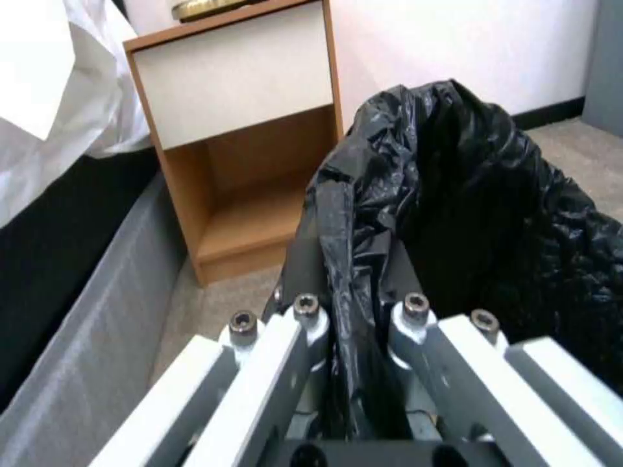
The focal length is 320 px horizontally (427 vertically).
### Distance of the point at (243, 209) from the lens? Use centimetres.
89.6 centimetres

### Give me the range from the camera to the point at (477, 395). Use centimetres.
6.3 centimetres

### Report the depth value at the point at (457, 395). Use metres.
0.070 metres

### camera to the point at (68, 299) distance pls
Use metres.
0.487 metres

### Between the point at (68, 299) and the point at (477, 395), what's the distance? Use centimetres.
59.3 centimetres

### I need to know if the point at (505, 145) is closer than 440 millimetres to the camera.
yes

